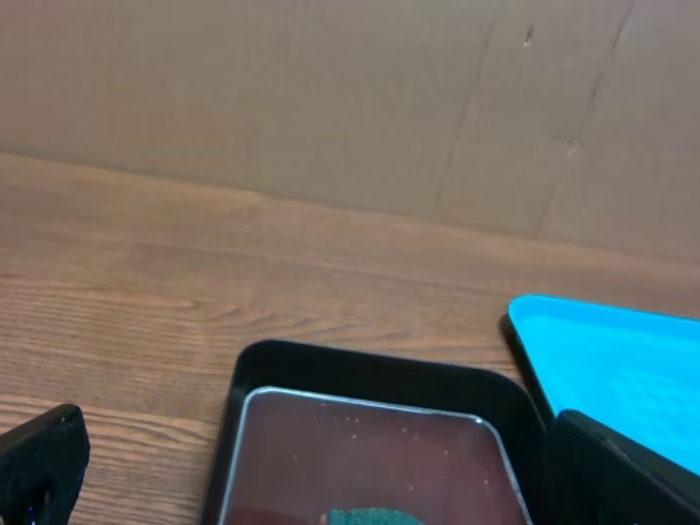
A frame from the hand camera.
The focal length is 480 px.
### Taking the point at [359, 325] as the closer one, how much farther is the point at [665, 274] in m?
0.220m.

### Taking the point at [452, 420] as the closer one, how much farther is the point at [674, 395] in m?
0.077m.

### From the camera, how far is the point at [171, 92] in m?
0.531m.

